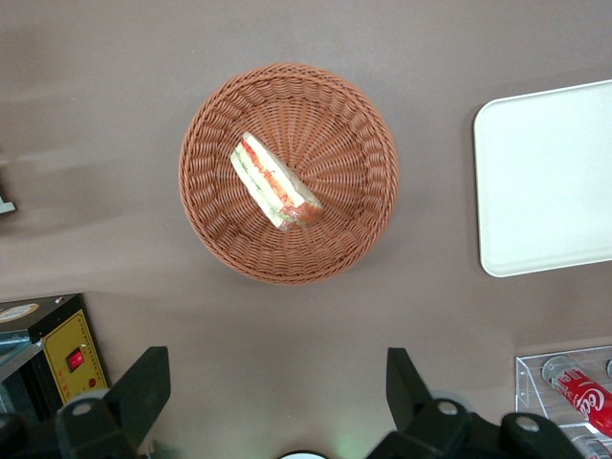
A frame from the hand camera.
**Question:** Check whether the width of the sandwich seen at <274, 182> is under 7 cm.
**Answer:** yes

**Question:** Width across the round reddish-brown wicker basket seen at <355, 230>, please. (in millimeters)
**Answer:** 290 mm

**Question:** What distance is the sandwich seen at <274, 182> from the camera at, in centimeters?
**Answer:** 45.0 cm

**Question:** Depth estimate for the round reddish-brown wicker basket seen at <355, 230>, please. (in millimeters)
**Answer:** 537 mm

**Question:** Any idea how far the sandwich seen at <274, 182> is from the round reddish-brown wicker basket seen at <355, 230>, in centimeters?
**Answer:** 15.0 cm

